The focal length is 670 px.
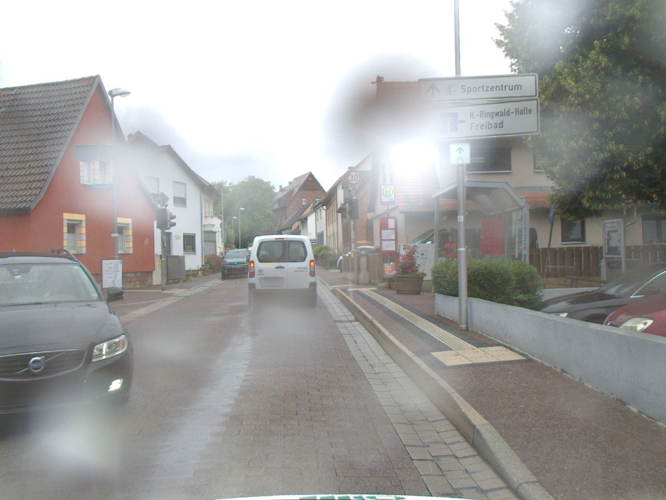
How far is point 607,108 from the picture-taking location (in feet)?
43.9

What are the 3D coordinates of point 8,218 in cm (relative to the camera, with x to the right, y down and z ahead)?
(-1113, -102, 2277)

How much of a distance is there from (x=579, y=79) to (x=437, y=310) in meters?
5.74

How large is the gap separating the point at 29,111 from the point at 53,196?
4.65m

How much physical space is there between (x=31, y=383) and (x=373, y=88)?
21.3ft

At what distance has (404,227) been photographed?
2591 cm

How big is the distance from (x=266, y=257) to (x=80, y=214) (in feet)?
37.6

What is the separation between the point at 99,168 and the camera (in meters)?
26.1

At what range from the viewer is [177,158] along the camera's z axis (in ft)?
138

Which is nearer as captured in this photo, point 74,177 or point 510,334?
point 510,334

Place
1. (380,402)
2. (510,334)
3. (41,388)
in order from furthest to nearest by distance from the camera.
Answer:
(510,334), (380,402), (41,388)

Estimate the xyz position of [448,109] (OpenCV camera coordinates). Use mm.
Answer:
(1730, -2008, 10108)

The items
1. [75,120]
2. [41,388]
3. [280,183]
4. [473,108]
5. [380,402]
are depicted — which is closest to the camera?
[41,388]

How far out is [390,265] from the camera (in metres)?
20.8

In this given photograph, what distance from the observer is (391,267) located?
2076cm

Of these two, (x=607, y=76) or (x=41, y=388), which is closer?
(x=41, y=388)

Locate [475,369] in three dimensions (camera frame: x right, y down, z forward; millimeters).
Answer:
(1504, 1201, 7145)

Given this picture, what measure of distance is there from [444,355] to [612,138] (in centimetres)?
749

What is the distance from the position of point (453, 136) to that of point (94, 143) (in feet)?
63.6

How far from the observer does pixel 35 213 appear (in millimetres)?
22625

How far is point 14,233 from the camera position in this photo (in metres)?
22.7

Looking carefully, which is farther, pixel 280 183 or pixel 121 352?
pixel 280 183

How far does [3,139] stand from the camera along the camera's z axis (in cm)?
2535
